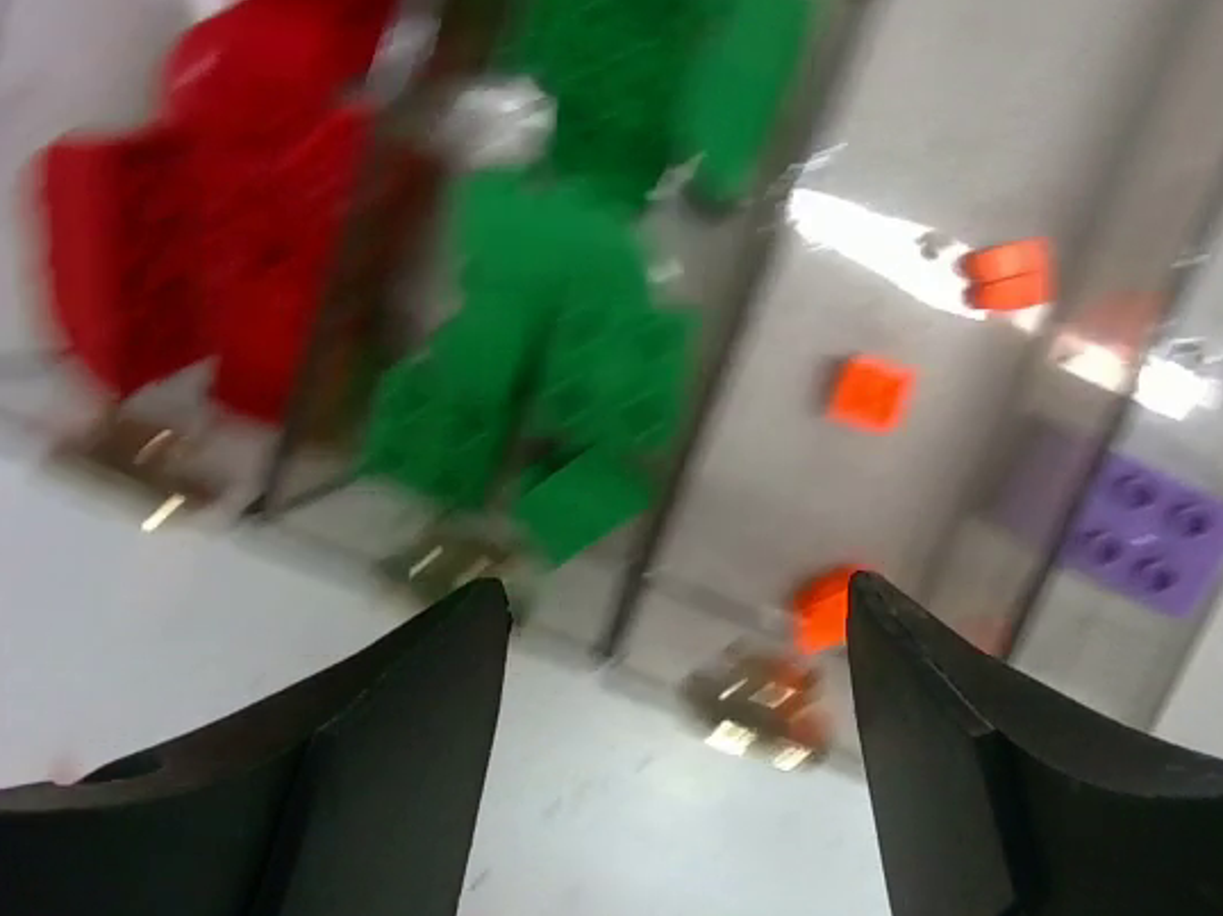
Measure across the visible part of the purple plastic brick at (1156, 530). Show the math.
Physical size ≈ 3.1 cm
Edges: (1125, 593), (1181, 481)
Size in pixels = sqrt((1181 - 1125)^2 + (593 - 481)^2) = 125 px
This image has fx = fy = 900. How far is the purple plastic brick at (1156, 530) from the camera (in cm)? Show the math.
Distance from the camera = focal length * physical size / size in pixels = 900 * 3.1 / 125 = 22.3 cm
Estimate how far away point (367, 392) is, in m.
0.22
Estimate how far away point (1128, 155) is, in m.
0.23
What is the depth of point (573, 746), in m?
0.26
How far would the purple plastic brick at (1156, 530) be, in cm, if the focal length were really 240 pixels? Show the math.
Distance from the camera = focal length * physical size / size in pixels = 240 * 3.1 / 125 = 6.0 cm
